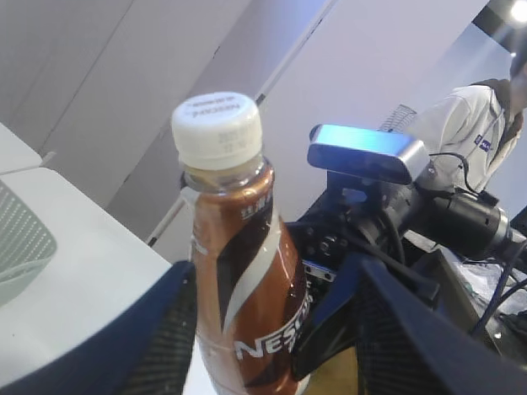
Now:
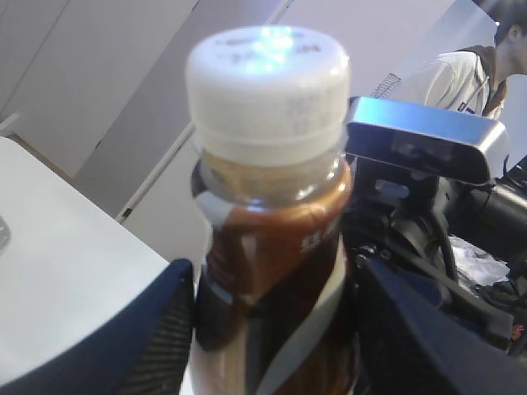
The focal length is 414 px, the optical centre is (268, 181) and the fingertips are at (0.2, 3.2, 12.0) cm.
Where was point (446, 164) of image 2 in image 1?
[380, 171]
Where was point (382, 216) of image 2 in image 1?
[340, 213]
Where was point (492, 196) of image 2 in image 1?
[452, 202]
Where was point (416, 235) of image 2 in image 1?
[369, 229]
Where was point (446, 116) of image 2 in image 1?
[377, 135]
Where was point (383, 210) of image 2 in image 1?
[341, 210]
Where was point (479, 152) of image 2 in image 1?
[400, 161]
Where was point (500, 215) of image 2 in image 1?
[461, 217]
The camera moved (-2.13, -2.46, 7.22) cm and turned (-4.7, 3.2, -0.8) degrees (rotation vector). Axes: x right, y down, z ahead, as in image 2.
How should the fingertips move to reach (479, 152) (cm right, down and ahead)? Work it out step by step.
In image 1: (400, 161)
Lens distortion: small
Corrected for the turn = (400, 161) rotated by (4.7, -3.2, 0.8) degrees = (376, 129)
Shift in x = 376 − 479 = -103 px
Pixels from centre = 376 − 268 = 108 px
Depth = (focal length × move right − pixels from centre × move ahead) / shift = (414 × (-2.13) − 108 × 7.22) / (-103) = (-881.82 − 779.76) / (-103) = -1661.58 / (-103) = 16.1 cm
Right of the camera = (x − centre x) × depth / focal length = (479 − 268) × 16.1 / 414 = 8.2 cm
Down from the camera = (y − centre y) × depth / focal length = (152 − 181) × 16.1 / 414 = -1.1 cm
From the fingertips = (right, down, depth) − fingertips = (8.2, -1.1, 16.1) − (0.2, 3.2, 12.0) = (8.0, -4.3, 4.1) cm
Between the fingers? no
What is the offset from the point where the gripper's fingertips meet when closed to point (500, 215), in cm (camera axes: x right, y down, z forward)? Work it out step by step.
In image 1: (461, 217)
Lens distortion: small
Corrected for the turn = (461, 217) rotated by (4.7, -3.2, 0.8) degrees = (433, 185)
Shift in x = 433 − 500 = -67 px
Pixels from centre = 433 − 268 = 165 px
Depth = (focal length × move right − pixels from centre × move ahead) / shift = (414 × (-2.13) − 165 × 7.22) / (-67) = (-881.82 − 1191.3) / (-67) = -2073.12 / (-67) = 30.9 cm
Right of the camera ≈ 17.1 cm
Down from the camera ≈ 2.5 cm
From the fingertips = (right, down, depth) − fingertips = (17.1, 2.5, 30.9) − (0.2, 3.2, 12.0) = (16.9, -0.7, 18.9) cm
Between the fingers? no
